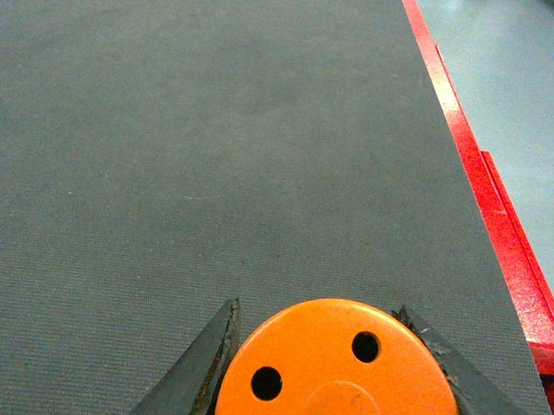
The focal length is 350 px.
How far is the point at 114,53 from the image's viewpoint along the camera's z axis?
1.613 ft

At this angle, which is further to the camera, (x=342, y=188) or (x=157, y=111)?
(x=157, y=111)

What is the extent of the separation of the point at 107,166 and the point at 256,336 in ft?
1.07

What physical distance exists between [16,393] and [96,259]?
97 mm

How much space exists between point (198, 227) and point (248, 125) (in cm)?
15.4

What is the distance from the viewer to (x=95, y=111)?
1.312 ft

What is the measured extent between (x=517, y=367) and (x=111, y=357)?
276 millimetres

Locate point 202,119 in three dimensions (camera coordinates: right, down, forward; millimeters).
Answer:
(-90, -110, 399)

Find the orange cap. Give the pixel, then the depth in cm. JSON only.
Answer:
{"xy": [336, 360], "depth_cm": 6.8}

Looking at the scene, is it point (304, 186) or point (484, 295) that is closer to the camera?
point (484, 295)

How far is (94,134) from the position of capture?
0.37m

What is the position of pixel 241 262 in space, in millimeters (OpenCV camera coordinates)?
(-31, 38, 277)

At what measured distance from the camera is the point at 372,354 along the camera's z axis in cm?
7.3

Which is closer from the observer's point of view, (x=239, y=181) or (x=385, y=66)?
(x=239, y=181)

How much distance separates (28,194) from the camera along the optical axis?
313 millimetres

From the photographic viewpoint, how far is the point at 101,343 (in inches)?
9.13

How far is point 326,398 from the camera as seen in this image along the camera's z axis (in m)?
0.06

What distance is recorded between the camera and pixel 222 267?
27.3 cm
